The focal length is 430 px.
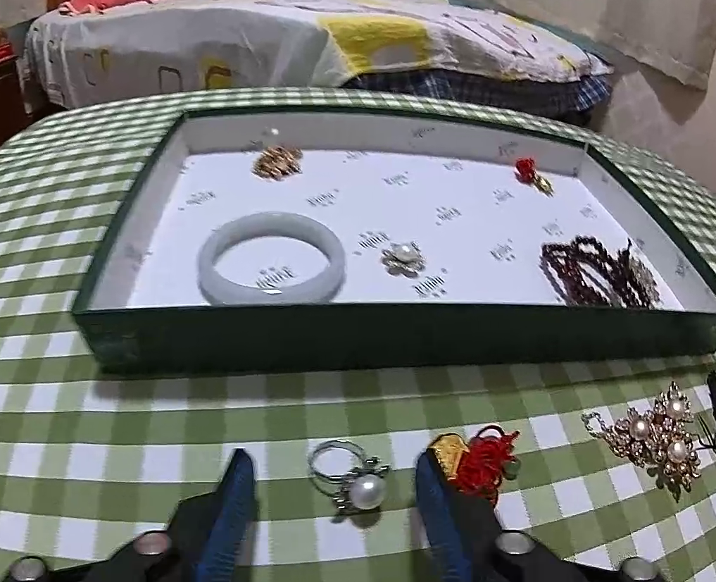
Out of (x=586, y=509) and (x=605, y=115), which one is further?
(x=605, y=115)

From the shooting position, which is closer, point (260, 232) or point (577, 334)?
point (577, 334)

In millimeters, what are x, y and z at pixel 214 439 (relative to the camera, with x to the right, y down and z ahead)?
(-50, 50, 138)

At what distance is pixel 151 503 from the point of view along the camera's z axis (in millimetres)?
117

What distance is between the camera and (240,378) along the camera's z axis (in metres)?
0.159

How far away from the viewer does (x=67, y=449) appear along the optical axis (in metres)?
0.125

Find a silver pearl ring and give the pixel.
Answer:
(353, 480)

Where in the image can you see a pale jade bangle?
(272, 256)

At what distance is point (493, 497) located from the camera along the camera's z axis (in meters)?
0.125

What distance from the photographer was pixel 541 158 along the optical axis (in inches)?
13.29

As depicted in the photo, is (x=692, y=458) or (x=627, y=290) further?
(x=627, y=290)

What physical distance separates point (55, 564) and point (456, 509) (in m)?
0.125

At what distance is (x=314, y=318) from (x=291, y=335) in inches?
0.45

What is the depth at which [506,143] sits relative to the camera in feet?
1.076

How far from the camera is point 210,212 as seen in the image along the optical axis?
241 mm

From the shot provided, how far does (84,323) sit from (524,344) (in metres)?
0.169

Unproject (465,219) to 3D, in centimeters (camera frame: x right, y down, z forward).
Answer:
(6.6, -4.5, 26.2)

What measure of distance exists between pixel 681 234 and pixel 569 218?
0.279ft

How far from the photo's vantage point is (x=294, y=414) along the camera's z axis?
0.491 ft
